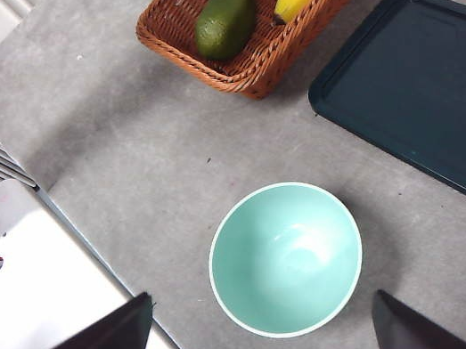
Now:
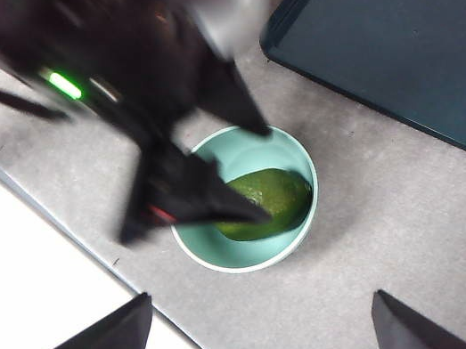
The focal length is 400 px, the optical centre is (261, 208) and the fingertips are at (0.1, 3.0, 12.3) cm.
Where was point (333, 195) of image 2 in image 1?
[376, 258]
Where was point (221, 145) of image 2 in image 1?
[263, 202]
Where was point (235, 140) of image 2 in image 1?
[277, 197]
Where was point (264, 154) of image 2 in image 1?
[305, 213]
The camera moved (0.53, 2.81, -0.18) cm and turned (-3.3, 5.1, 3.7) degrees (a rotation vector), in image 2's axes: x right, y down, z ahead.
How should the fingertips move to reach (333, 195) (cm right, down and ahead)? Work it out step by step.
In image 1: (376, 258)
Lens distortion: small
Corrected for the turn = (376, 258) rotated by (3.3, -5.1, -3.7) degrees = (340, 228)
Shift in y = 228 - 195 = 33 px
Pixels from centre = 228 - 208 = 20 px
Depth = (focal length * move down - pixels from centre * move ahead) / shift = (400 * 2.81 - 20 * (-0.18)) / 33 = (1124 - (-3.6)) / 33 = 1127.6 / 33 = 34.2 cm
Right of the camera = (x - centre x) * depth / focal length = (333 - 261) * 34.2 / 400 = 6.2 cm
Down from the camera = (y - centre y) * depth / focal length = (195 - 208) * 34.2 / 400 = -1.1 cm
Offset = (right, down, depth) - fingertips = (6.2, -1.1, 34.2) - (0.1, 3.0, 12.3) = (6.1, -4.1, 21.9) cm
Between the fingers? no
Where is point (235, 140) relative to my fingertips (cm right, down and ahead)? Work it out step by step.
In image 1: (277, 197)
Lens distortion: small
Corrected for the turn = (277, 197) rotated by (3.3, -5.1, -3.7) degrees = (240, 174)
Shift in y = 174 - 140 = 34 px
Pixels from centre = 174 - 208 = -34 px
Depth = (focal length * move down - pixels from centre * move ahead) / shift = (400 * 2.81 - (-34) * (-0.18)) / 34 = (1124 - 6.12) / 34 = 1117.88 / 34 = 32.9 cm
Right of the camera = (x - centre x) * depth / focal length = (235 - 261) * 32.9 / 400 = -2.1 cm
Down from the camera = (y - centre y) * depth / focal length = (140 - 208) * 32.9 / 400 = -5.6 cm
Offset = (right, down, depth) - fingertips = (-2.1, -5.6, 32.9) - (0.1, 3.0, 12.3) = (-2.2, -8.6, 20.6) cm
Between the fingers? no
